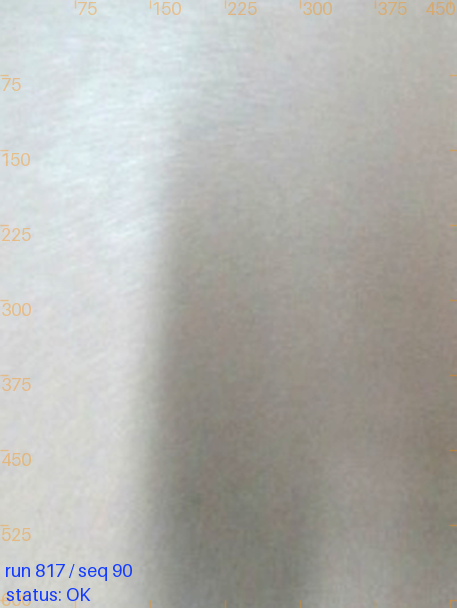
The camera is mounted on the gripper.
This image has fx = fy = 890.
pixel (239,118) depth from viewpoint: 17.7 cm.
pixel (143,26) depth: 17.5 cm.
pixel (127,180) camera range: 17.5 cm.
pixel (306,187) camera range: 17.8 cm.
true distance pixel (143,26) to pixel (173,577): 10.8 cm.
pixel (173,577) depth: 17.8 cm.
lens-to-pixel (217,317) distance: 17.7 cm.
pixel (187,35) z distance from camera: 17.6 cm.
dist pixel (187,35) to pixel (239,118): 1.9 cm.
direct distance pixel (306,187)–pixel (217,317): 3.2 cm.
